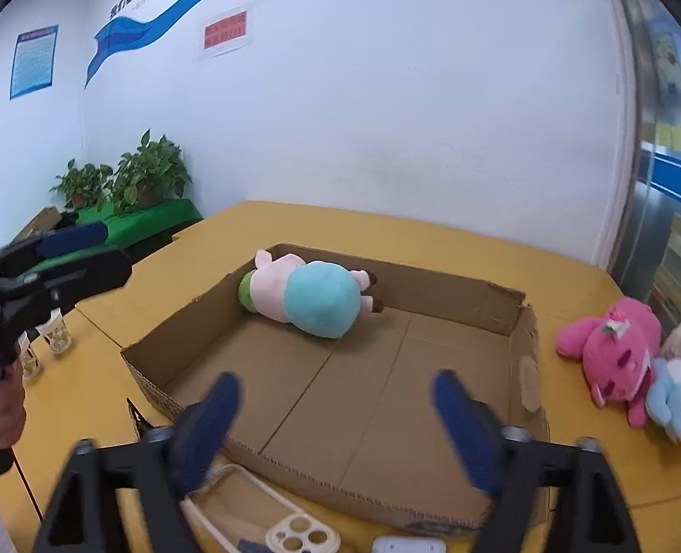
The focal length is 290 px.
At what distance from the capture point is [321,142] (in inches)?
35.11

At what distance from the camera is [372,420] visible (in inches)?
11.62

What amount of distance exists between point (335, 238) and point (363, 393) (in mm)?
485

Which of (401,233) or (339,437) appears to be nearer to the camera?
(339,437)

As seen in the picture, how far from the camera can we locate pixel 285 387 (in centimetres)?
33.4

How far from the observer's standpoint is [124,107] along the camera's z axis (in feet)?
3.635

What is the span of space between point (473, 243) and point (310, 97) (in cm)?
68.2

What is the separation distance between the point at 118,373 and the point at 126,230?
0.851 meters

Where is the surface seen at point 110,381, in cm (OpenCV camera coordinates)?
(-34.7, 15.1, 31.6)

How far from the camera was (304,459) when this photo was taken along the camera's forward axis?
0.824 ft

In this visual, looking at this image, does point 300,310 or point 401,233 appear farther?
point 401,233

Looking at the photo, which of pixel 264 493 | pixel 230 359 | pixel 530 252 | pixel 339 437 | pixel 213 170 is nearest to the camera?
pixel 264 493

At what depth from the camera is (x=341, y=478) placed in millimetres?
234

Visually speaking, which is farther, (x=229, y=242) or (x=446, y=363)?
(x=229, y=242)

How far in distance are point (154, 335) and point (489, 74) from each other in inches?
37.67

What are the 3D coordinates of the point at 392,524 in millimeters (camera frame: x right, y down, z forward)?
(45, 205, 176)

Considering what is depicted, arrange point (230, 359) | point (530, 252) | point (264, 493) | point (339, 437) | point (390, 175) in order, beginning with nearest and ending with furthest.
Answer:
1. point (264, 493)
2. point (339, 437)
3. point (230, 359)
4. point (530, 252)
5. point (390, 175)

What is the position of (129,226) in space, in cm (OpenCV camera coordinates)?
(-84.2, -21.4, 93.9)

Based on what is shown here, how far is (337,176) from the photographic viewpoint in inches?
36.69

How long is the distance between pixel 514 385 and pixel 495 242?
0.573m

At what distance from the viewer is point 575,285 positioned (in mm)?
573

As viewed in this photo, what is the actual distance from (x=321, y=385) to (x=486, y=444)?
0.294 metres

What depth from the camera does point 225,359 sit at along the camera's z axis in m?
0.367
